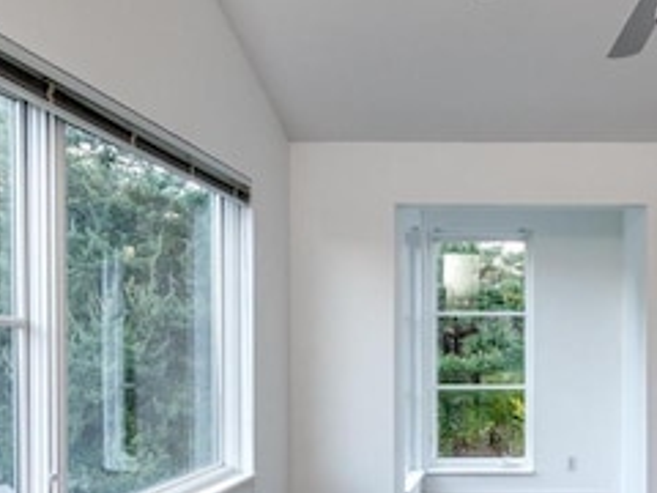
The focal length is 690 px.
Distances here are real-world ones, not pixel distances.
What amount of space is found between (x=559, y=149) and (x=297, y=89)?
1531 mm

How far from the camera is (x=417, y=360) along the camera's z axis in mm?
5220

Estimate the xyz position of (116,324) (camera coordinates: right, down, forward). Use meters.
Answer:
(-0.75, 0.32, 2.96)

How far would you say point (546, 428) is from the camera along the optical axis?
499 centimetres

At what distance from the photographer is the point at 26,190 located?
2.59 m

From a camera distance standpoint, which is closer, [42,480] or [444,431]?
[42,480]

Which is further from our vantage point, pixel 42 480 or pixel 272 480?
pixel 272 480

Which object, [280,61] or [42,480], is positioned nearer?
[42,480]

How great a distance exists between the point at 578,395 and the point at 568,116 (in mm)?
2233

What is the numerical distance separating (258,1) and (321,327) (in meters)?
1.78

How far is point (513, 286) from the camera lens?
531 cm

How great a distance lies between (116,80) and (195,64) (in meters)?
0.66

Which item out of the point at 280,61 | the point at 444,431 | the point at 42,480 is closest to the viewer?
the point at 42,480

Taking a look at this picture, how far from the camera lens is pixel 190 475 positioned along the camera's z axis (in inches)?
134

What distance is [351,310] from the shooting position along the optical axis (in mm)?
4345

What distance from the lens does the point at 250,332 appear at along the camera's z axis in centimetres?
387

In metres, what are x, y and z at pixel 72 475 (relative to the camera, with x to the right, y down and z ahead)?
(-0.83, 0.81, 2.63)

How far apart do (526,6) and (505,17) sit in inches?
4.7

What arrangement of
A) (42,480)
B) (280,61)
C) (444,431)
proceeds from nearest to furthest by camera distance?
(42,480)
(280,61)
(444,431)

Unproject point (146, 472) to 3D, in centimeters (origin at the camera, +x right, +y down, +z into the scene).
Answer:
(-71, 95, 309)

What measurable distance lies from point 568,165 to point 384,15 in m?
1.39

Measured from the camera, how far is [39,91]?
253 centimetres

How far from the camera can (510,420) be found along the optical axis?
5.15 meters
